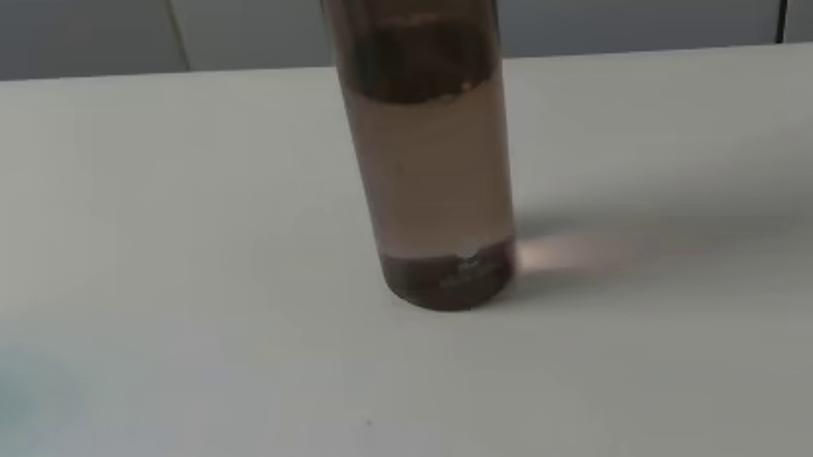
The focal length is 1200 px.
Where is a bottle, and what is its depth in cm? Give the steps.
Location: (420, 139)
Opposite edges: (348, 117), (505, 105)
Size in the image = √((505 − 348)² + (117 − 105)²) = 157 px
Actual size ≈ 6.4 cm
Distance from the camera = focal length × actual size / size in the image = 1200 × 6.4 / 157 = 48.9 cm
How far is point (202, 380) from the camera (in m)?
0.52
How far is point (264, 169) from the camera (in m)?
0.63
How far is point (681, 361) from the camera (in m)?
0.51
